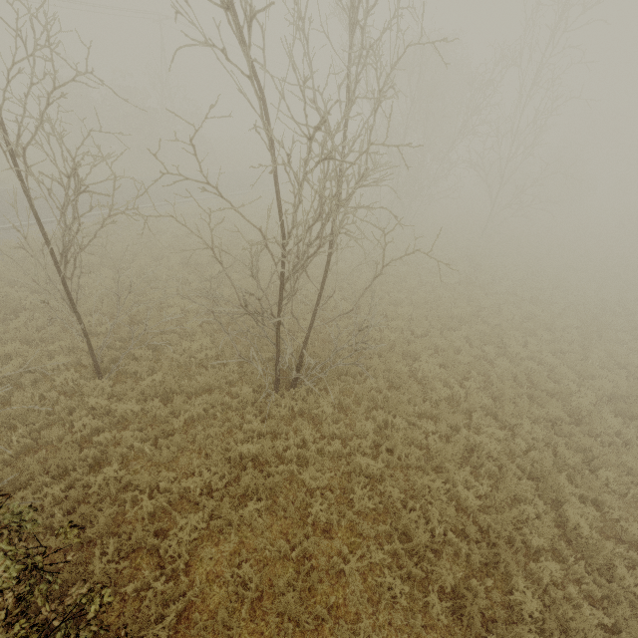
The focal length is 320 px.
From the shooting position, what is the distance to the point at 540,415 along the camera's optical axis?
965 cm

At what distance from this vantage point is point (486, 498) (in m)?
7.59

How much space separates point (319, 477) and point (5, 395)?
822 centimetres

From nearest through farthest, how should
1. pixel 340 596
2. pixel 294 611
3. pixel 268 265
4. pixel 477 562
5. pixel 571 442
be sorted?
pixel 294 611 → pixel 340 596 → pixel 477 562 → pixel 571 442 → pixel 268 265

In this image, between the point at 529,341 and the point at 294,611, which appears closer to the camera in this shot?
the point at 294,611

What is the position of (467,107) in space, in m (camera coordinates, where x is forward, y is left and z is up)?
(19.72, -9.15, 13.09)

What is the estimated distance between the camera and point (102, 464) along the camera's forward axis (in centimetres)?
716

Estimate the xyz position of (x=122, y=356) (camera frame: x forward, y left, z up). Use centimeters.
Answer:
(865, 534, -101)

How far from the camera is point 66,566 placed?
514 cm

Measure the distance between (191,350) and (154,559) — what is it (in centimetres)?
564

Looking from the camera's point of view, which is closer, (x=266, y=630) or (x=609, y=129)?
(x=266, y=630)

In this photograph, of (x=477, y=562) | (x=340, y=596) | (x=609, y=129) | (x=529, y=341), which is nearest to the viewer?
(x=340, y=596)

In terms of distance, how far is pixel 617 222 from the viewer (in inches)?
1324

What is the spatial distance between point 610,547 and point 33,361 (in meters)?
14.3

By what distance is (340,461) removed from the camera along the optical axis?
26.0 ft

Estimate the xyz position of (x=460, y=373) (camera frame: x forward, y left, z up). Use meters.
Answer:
(10.76, -4.76, -1.83)

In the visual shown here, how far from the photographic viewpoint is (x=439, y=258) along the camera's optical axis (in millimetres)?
18938

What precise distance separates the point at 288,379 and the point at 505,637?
700 centimetres

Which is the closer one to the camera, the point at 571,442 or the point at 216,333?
the point at 571,442

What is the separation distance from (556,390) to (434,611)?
27.4ft

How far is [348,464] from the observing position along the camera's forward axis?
7.90m

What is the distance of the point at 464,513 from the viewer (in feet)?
23.7

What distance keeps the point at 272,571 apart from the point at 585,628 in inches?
213
